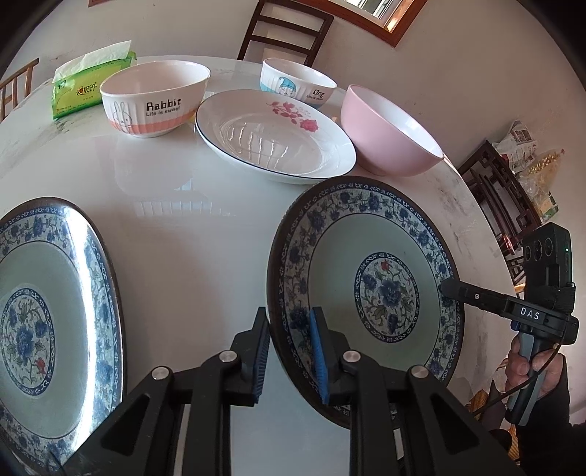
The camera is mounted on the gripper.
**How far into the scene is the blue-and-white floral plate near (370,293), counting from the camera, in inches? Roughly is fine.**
Somewhere near 6 inches.

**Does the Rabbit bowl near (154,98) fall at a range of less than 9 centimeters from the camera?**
no

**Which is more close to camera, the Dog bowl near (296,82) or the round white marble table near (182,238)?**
The round white marble table is the nearer one.

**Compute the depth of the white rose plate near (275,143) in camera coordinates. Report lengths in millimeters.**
About 229 millimeters.

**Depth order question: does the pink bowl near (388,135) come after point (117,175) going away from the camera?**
yes

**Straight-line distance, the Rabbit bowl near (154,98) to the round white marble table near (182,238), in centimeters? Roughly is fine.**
About 12 centimeters apart.

